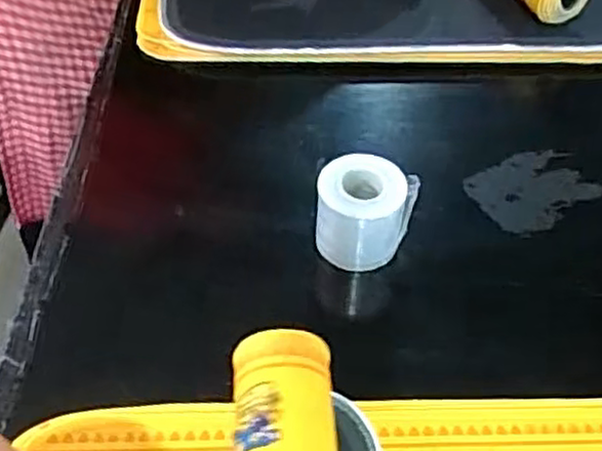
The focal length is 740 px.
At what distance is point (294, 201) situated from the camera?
0.629 meters

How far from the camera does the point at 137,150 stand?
0.713 m

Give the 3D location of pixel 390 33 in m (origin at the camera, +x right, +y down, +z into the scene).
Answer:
(0.088, -0.188, 0.739)

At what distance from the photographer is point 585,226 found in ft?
2.017

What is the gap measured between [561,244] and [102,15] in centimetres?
55.9

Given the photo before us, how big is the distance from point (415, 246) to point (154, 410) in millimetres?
248

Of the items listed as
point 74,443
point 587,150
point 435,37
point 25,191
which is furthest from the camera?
point 25,191

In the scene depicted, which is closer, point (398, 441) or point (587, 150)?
point (398, 441)

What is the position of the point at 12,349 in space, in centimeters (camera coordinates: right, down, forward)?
(-20.4, 8.8, 52.8)

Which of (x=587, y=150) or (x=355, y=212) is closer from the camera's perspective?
(x=355, y=212)

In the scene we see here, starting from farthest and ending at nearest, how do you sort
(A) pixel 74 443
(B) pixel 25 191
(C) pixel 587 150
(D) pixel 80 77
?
1. (B) pixel 25 191
2. (D) pixel 80 77
3. (C) pixel 587 150
4. (A) pixel 74 443

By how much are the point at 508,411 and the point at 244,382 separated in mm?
181

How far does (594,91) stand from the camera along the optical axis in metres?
0.740

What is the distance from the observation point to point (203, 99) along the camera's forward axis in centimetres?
75.1

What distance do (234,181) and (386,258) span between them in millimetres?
175

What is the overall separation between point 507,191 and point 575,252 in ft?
0.255

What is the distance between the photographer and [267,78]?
752 mm

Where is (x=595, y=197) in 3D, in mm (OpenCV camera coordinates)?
(255, -24, 636)

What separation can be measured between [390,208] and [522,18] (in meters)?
0.347

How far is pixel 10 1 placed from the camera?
0.814m

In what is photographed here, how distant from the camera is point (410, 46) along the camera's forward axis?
740mm

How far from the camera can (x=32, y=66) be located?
0.874 metres

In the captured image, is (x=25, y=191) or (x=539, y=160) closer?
(x=539, y=160)
